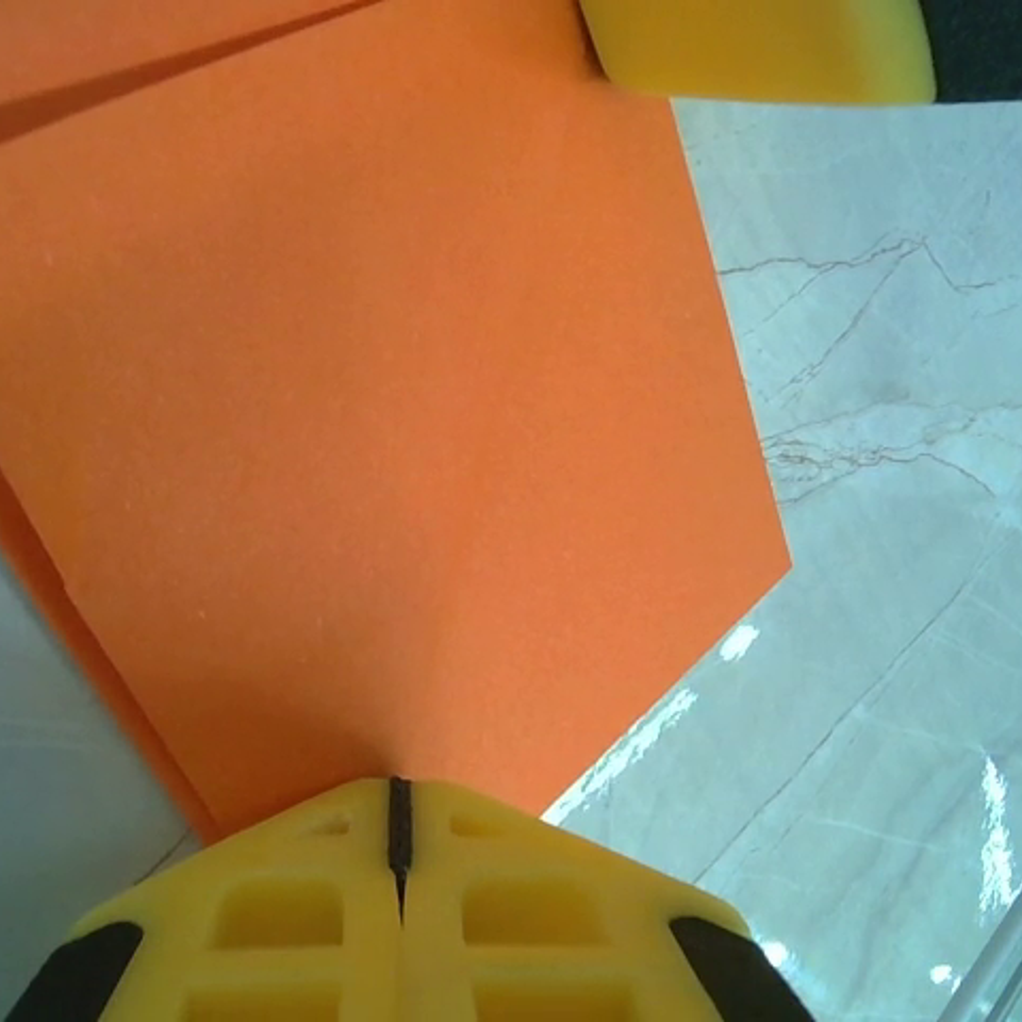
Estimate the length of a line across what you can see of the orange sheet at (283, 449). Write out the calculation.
True span ≈ 7.3 cm
Edges: (216, 48), (339, 779)
Span in the image = √((339 - 216)² + (779 - 48)²) = 741 px
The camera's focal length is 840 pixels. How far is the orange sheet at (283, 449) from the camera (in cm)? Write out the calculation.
Distance = focal length × true span / span in the image = 840 × 7.3 / 741 = 8.3 cm
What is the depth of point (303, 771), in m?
0.09
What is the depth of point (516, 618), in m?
0.10
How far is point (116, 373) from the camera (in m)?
0.07
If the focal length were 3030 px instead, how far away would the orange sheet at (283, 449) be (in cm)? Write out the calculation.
Distance = focal length × true span / span in the image = 3030 × 7.3 / 741 = 29.9 cm
